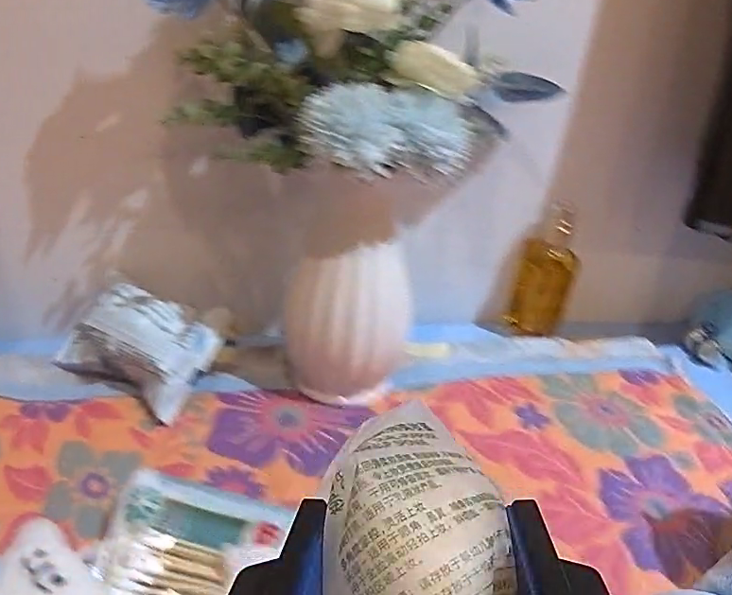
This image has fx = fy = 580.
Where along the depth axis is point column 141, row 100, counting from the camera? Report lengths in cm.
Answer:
39.0 cm
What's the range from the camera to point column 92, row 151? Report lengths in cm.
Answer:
39.6 cm
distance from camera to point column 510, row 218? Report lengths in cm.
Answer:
52.6 cm
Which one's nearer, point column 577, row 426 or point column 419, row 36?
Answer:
point column 419, row 36
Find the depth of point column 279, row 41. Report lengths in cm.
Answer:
36.1 cm
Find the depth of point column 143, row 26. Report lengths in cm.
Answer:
36.5 cm
